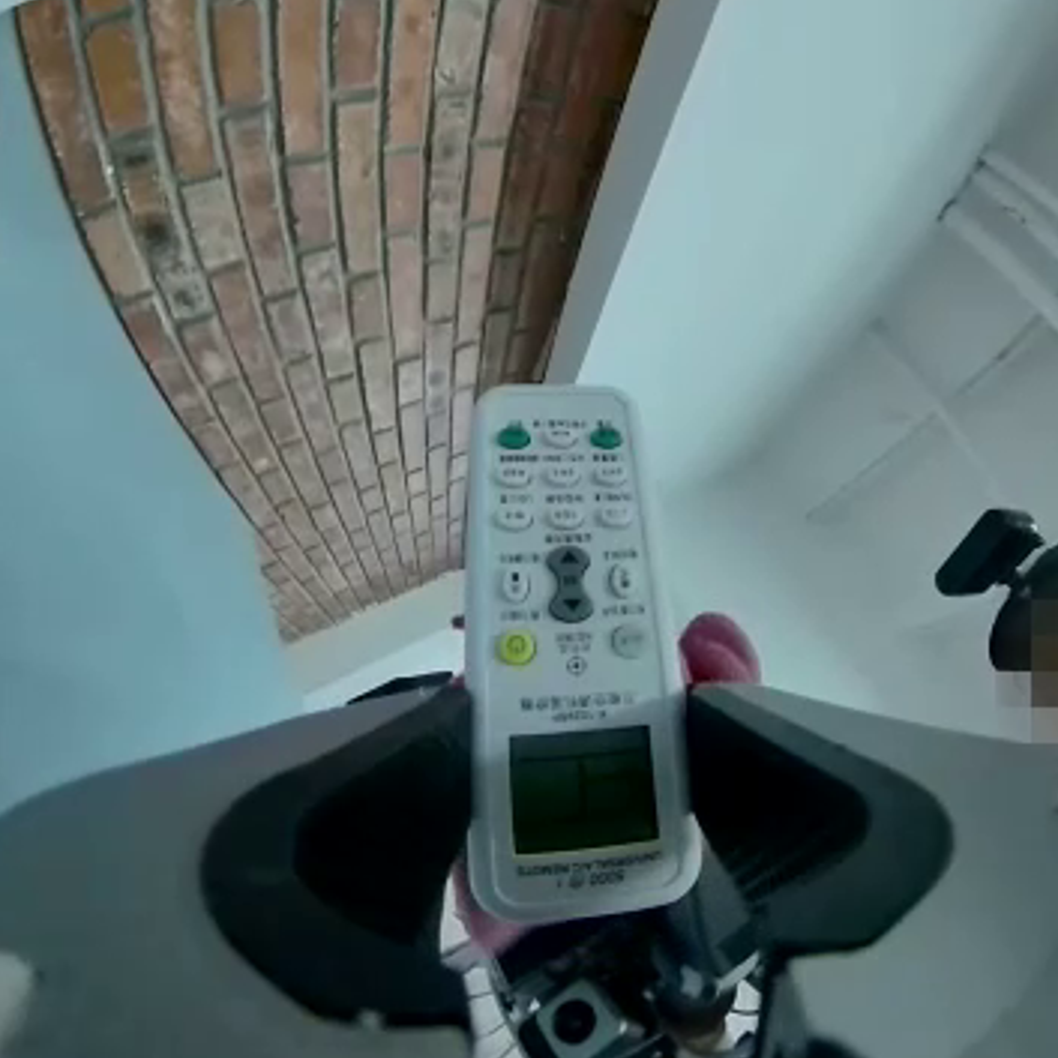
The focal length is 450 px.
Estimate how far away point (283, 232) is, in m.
0.447
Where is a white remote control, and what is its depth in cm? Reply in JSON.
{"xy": [582, 816], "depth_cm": 7.4}
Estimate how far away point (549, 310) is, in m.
0.832
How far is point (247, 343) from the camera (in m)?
0.529
